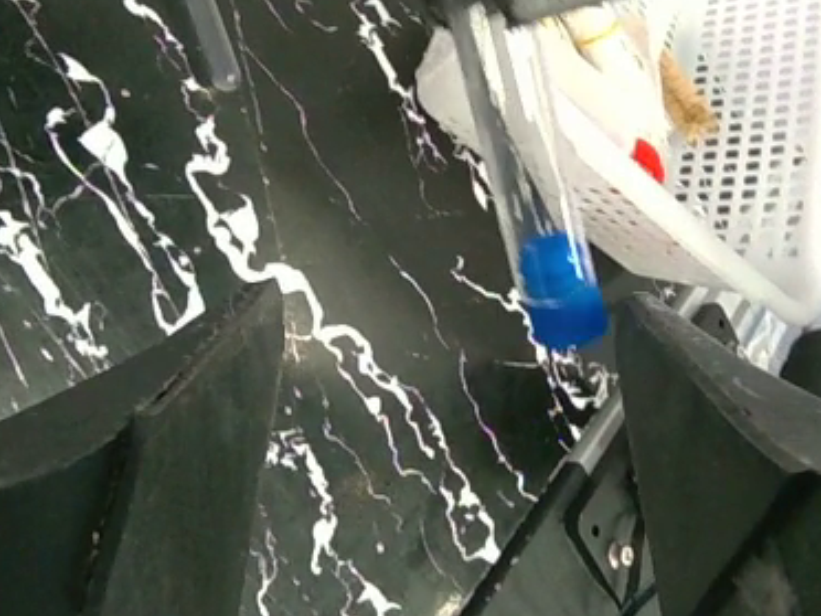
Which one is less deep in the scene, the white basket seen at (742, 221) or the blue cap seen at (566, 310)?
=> the blue cap
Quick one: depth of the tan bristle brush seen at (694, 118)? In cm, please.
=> 54.9 cm
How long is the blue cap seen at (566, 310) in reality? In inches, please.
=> 0.7 in
